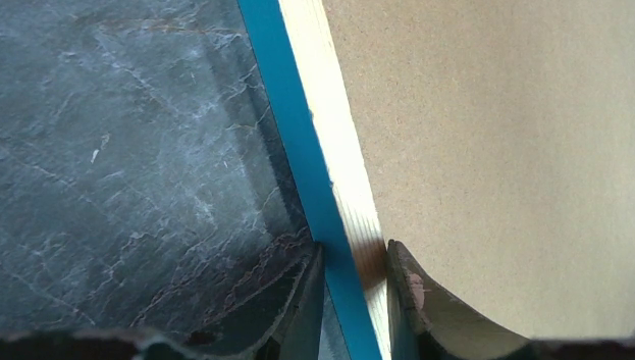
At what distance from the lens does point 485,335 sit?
7.0 cm

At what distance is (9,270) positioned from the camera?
104mm

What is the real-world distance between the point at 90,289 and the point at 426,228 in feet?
0.376

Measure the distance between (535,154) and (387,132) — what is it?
0.341 feet

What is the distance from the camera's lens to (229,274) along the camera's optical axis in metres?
0.134

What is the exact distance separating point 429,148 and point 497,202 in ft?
0.178

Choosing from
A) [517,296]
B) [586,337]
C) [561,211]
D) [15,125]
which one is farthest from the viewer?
[586,337]

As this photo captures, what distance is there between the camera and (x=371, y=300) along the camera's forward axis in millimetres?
144

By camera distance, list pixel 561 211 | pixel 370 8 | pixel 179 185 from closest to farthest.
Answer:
pixel 179 185
pixel 370 8
pixel 561 211

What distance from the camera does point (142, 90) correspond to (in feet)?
0.389

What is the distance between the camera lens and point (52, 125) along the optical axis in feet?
0.354

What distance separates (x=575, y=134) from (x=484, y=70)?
0.310 feet

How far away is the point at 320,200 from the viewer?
0.453 ft

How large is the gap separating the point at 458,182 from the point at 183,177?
110mm

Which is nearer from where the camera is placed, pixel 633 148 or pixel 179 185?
pixel 179 185

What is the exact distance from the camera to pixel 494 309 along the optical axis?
0.201m

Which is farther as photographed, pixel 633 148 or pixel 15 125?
pixel 633 148

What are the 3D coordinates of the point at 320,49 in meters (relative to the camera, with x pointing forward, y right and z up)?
(0.129, 0.001, 0.037)

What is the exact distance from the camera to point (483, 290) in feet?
0.638

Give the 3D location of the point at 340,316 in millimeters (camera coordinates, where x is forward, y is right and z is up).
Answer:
(154, 9, -48)

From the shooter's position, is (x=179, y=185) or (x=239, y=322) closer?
(x=239, y=322)

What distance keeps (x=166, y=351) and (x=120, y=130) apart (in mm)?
92

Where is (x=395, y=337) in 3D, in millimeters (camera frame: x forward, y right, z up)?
(103, 19, -38)
